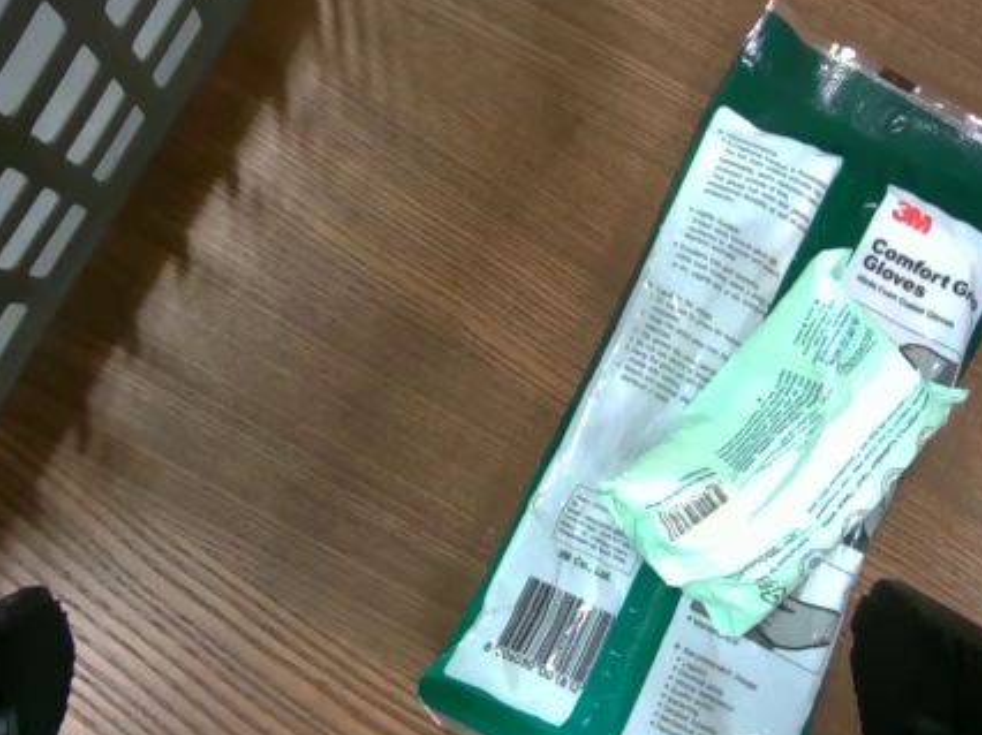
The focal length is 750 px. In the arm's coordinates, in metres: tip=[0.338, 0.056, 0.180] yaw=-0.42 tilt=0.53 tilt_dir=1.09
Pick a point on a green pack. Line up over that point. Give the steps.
Green pack: pixel (586, 673)
Going straight down, the gripper lands at: (444, 489)
Error right in the picture ≈ 0.052 m
Error up in the picture ≈ -0.064 m
Picture right, in the arm's axes = (cos(yaw), sin(yaw)) = (cos(-0.42), sin(-0.42)) = (0.913, -0.408)
Picture up, in the arm's axes = (-sin(yaw), cos(yaw)) = (0.408, 0.913)
Move = error right × picture right + error up × picture up = 0.052 × (0.913, -0.408) + (-0.064) × (0.408, 0.913) = (0.021, -0.080) m
New position = tip + move = (0.338, 0.056) + (0.021, -0.080) = (0.359, -0.024) m
Distance to move = √(0.021² + (-0.080)²) = 0.083 m
Already lined up (within 0.02 m)? 0.083 ≥ 0.02, so no
